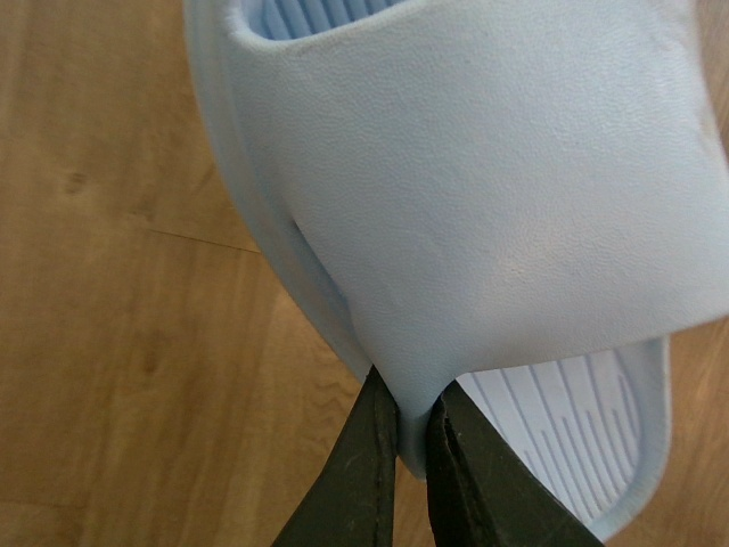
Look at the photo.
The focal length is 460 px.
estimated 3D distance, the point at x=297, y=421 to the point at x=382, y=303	346 mm
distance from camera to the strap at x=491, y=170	72 mm
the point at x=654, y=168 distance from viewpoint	75 mm
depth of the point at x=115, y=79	341 mm
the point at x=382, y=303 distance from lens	83 mm
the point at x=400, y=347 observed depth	84 mm
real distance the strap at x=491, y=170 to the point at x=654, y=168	28 mm
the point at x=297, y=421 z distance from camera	401 mm
